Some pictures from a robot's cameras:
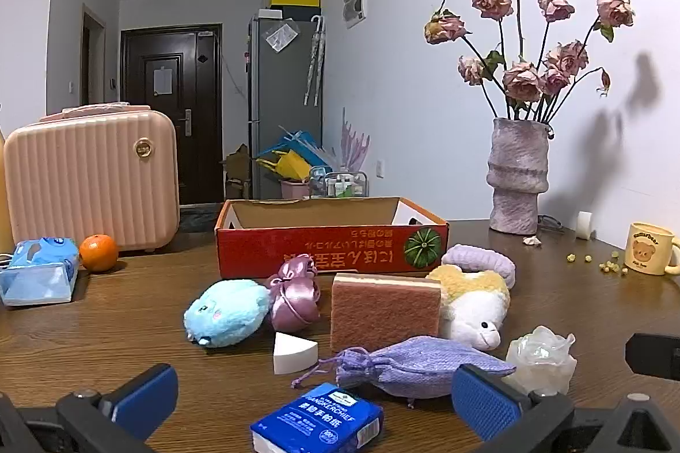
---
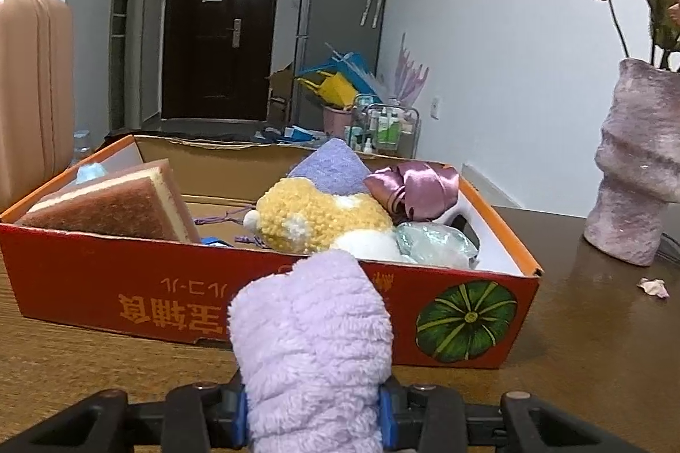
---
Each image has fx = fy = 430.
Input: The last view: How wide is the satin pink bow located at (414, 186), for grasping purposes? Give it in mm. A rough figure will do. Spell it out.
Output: forty-three millimetres
